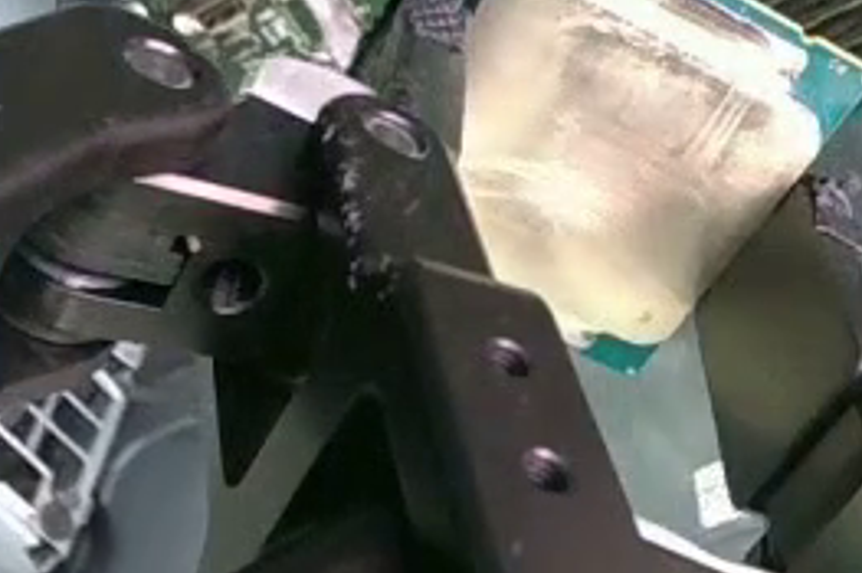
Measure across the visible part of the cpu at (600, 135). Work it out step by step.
True span ≈ 3.9 cm
Edge pixels: (464, 58), (757, 225)
Span in the image = √((757 - 464)² + (225 - 58)²) = 337 px
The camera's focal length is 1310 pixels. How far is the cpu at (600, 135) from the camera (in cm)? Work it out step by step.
Depth = focal length · true span / span in the image = 1310 · 3.9 / 337 = 15.2 cm
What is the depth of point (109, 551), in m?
0.37
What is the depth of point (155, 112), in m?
0.10
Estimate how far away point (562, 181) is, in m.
0.15
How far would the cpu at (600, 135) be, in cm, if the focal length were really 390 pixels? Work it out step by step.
Depth = focal length · true span / span in the image = 390 · 3.9 / 337 = 4.5 cm
